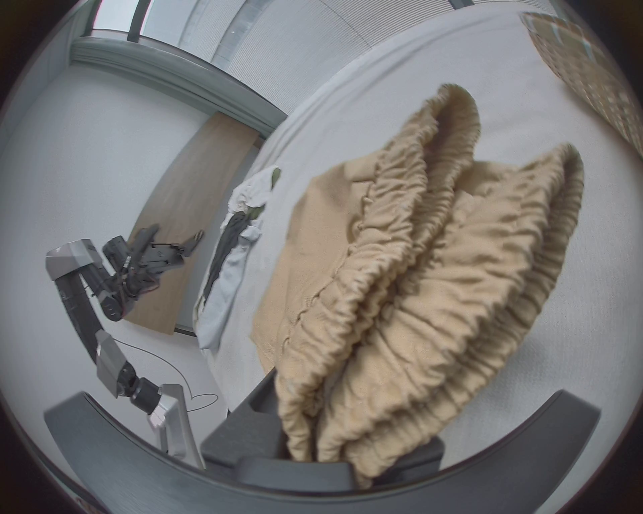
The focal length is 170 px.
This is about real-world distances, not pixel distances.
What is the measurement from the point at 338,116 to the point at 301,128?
24.0cm

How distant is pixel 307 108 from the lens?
0.628 meters

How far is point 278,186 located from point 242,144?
0.994m

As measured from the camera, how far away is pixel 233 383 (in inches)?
10.29

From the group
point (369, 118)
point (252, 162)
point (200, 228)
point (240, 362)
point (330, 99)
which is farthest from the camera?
point (252, 162)

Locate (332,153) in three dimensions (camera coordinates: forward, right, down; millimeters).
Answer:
(279, 21, -186)

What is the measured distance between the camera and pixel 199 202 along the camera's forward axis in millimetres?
862

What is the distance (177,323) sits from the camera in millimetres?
745

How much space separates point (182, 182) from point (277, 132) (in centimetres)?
65.6

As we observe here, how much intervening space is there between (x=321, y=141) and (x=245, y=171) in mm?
997

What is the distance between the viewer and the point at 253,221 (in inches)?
18.55

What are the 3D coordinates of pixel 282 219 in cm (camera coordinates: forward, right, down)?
(33.6, -7.7, -7.7)

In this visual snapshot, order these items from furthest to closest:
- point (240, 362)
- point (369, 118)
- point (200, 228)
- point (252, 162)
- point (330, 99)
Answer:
1. point (252, 162)
2. point (200, 228)
3. point (330, 99)
4. point (240, 362)
5. point (369, 118)

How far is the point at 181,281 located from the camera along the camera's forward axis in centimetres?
76.1

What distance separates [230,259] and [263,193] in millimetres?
215

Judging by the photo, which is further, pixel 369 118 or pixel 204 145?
pixel 204 145

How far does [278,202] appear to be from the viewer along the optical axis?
389 mm

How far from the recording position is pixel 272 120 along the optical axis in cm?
104.6

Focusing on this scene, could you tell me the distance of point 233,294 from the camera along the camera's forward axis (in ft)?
1.298

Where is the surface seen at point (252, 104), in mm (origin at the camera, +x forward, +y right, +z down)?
(910, -475, -1069)

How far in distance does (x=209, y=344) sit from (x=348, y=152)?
20.26 inches

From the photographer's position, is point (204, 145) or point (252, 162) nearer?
point (204, 145)

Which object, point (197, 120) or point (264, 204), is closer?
point (264, 204)
